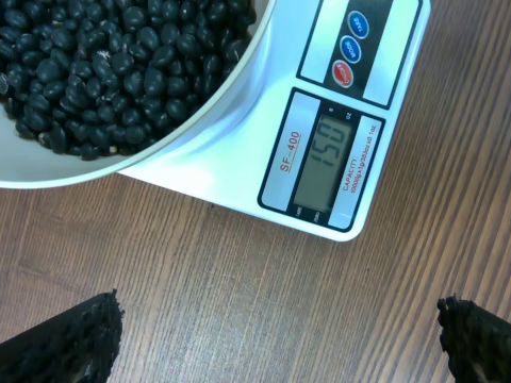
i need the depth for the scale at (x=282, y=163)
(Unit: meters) 0.188 meters or so.
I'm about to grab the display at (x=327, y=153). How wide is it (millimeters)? Probably around 21 millimeters.
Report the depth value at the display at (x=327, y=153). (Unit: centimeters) Depth: 19.1 centimeters.
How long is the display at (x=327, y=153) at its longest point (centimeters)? Around 5.0 centimeters long.
